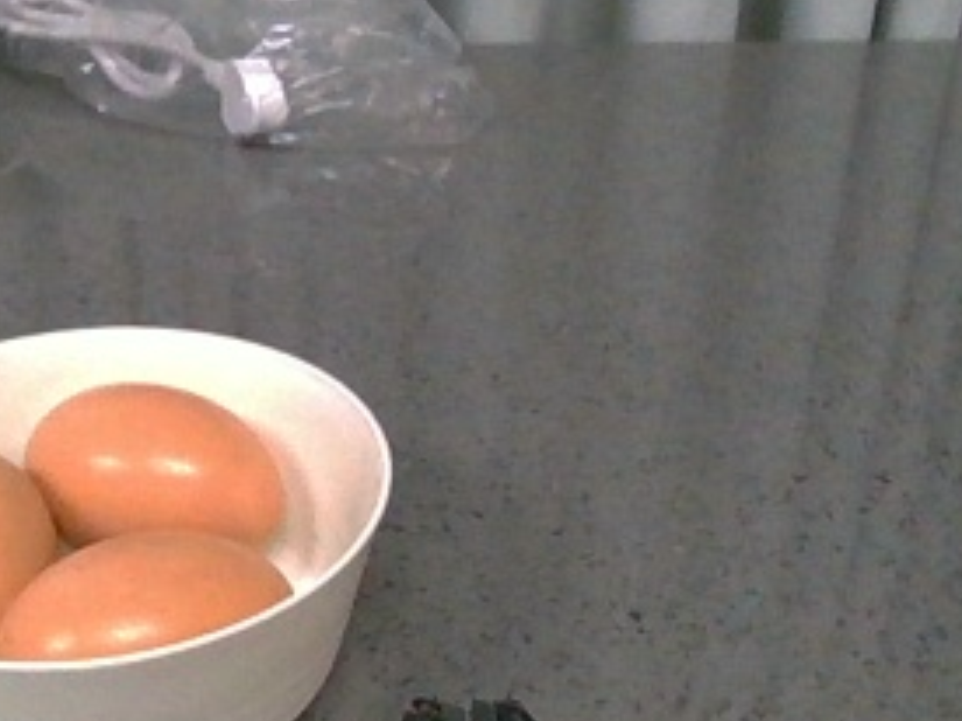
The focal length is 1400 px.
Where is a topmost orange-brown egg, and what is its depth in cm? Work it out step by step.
Pixel: (131, 460)
Edges: (26, 460), (274, 465)
Apparent size = √((274 − 26)² + (465 − 460)²) = 248 px
Real size ≈ 5.2 cm
Depth = focal length × real size ÷ apparent size = 1400 × 5.2 ÷ 248 = 29.4 cm
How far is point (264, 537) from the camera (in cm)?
29.3
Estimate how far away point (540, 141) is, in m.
0.56
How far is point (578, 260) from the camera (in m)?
0.47
